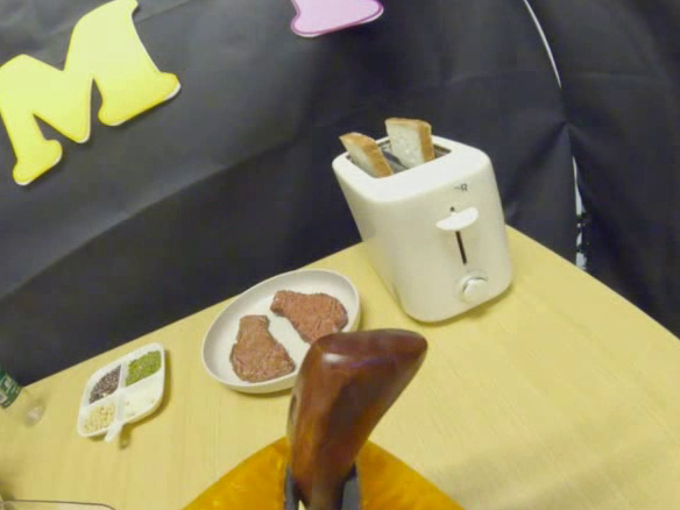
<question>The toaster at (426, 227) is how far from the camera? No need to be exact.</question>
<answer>13 in.</answer>
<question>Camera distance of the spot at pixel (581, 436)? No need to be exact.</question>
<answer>8 in.</answer>
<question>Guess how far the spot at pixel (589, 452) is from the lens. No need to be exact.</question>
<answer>7 in.</answer>
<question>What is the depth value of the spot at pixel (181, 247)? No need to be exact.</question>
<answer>25 in.</answer>
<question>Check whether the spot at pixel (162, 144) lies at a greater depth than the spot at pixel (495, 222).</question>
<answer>Yes.</answer>
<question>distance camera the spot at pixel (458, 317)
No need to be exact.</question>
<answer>15 in.</answer>
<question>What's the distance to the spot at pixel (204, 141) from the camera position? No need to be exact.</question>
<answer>23 in.</answer>
